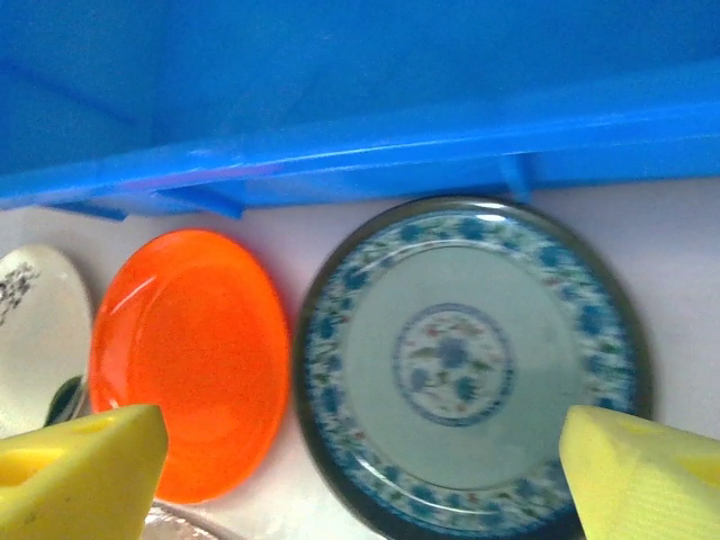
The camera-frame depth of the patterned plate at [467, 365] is 191 millimetres.
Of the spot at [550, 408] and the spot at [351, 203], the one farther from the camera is the spot at [351, 203].
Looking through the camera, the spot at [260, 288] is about 229 millimetres away.
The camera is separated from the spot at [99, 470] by 72 millimetres.
